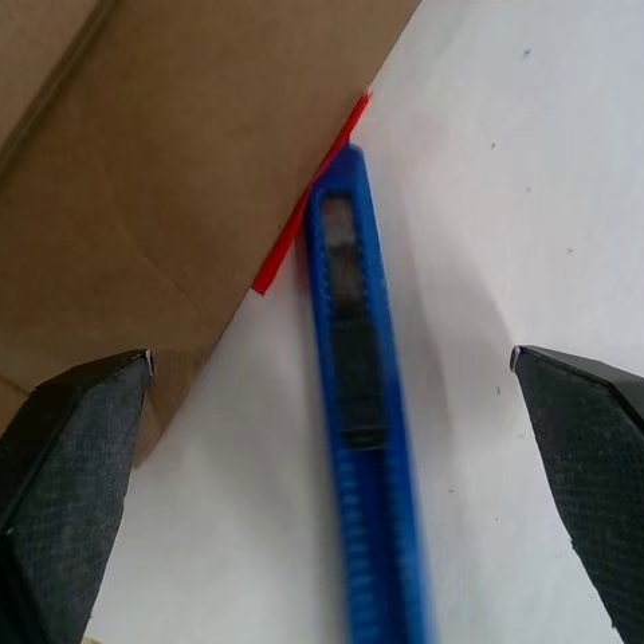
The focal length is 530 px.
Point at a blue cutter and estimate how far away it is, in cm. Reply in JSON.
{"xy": [365, 419], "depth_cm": 10.5}
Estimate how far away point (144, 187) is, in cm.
10.6
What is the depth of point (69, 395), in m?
0.073
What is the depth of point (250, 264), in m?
0.109
